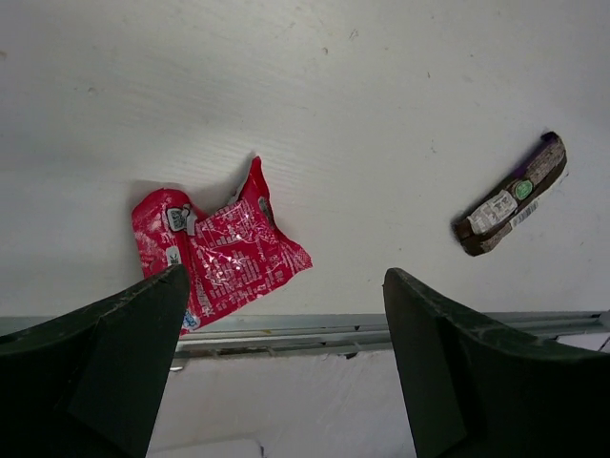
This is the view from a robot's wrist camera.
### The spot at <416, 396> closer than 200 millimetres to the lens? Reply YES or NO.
YES

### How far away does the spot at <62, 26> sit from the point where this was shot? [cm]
16.0 centimetres

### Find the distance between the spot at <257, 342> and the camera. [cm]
31.4 centimetres

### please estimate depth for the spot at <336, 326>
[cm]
34.8 centimetres

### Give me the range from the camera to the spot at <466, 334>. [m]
0.079 metres

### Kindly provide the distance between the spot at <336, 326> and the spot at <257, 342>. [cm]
7.8 centimetres

